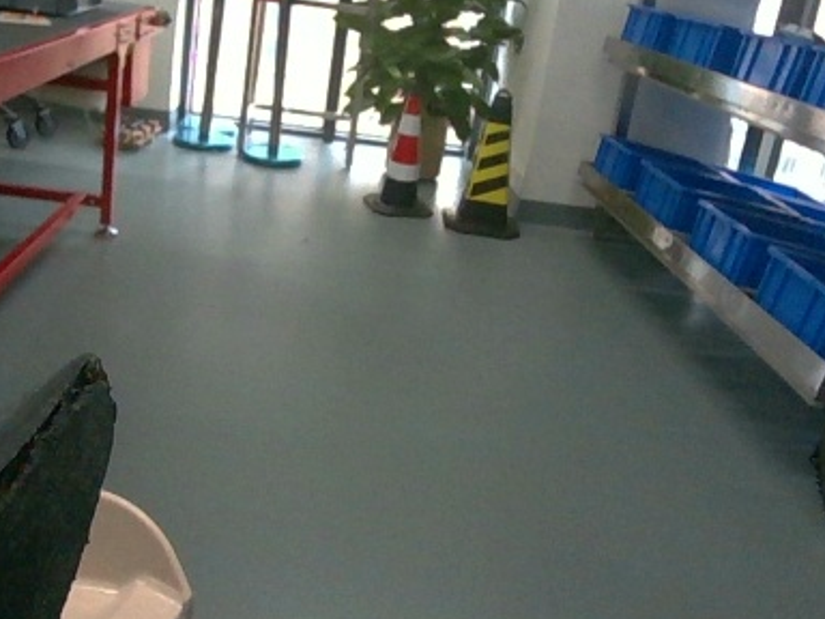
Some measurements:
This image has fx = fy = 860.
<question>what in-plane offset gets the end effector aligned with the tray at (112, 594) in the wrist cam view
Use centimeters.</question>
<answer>10.8cm left; 20.5cm down</answer>
